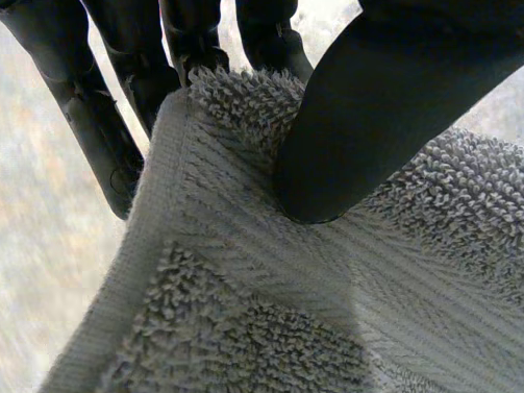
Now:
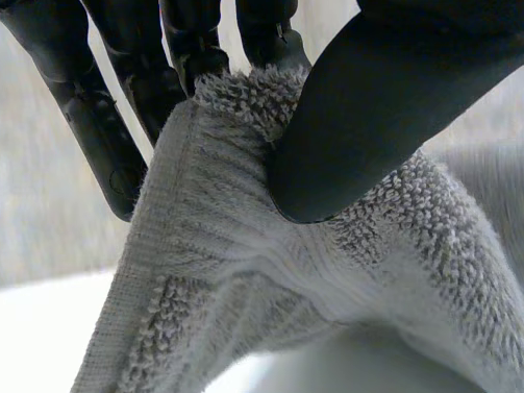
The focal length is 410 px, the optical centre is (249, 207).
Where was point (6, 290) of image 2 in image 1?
out of view
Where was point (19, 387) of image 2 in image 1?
out of view
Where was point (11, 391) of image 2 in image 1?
out of view
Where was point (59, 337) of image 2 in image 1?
out of view
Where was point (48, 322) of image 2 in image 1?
out of view
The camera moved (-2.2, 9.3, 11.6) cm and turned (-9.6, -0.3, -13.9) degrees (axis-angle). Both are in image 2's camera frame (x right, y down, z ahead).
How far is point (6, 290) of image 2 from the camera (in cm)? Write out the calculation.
Match in image 1: out of view, so can't triangulate
Depth ≈ 56.6 cm
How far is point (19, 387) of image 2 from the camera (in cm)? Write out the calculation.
Match in image 1: out of view, so can't triangulate
Depth ≈ 36.4 cm
